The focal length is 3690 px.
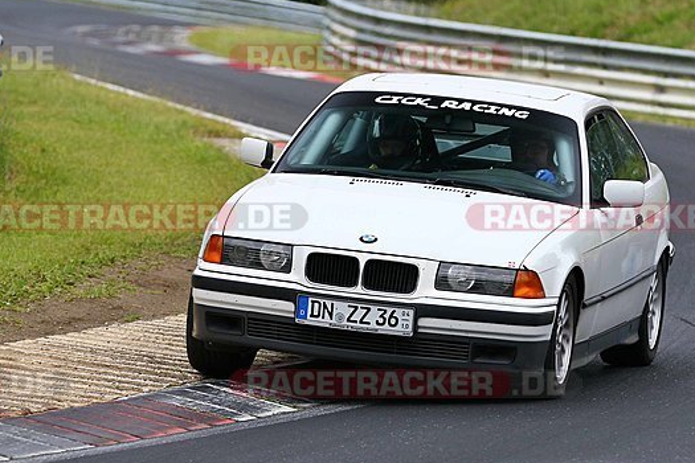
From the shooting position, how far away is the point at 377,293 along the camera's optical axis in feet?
57.4

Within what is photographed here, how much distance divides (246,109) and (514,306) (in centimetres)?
2810

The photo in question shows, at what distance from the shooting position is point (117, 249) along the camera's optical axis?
2590 centimetres

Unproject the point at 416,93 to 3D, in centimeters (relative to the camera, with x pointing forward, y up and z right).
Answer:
(2038, 76, 38)

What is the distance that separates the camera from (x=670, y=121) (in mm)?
51922

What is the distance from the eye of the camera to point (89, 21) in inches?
2681

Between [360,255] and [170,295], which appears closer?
[360,255]

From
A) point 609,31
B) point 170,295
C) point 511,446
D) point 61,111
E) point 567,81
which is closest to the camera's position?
point 511,446

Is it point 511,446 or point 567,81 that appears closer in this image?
point 511,446

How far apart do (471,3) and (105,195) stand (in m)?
45.3

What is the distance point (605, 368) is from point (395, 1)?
53.6 metres

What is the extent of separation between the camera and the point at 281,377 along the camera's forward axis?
18.8 metres

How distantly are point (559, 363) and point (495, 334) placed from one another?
938mm

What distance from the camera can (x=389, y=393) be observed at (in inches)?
724

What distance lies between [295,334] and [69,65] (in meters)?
34.2

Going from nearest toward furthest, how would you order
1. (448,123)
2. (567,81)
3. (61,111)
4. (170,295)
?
(448,123)
(170,295)
(61,111)
(567,81)

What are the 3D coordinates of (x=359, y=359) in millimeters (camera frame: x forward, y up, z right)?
(17498, -606, 56)

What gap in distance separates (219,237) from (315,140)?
2203 millimetres

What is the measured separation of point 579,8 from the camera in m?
68.2

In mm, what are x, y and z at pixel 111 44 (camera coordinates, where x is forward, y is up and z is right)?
(60732, 3079, -3873)

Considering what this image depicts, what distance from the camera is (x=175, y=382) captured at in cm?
1838

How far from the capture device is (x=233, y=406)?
1740 centimetres

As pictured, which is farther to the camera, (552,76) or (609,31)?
(609,31)
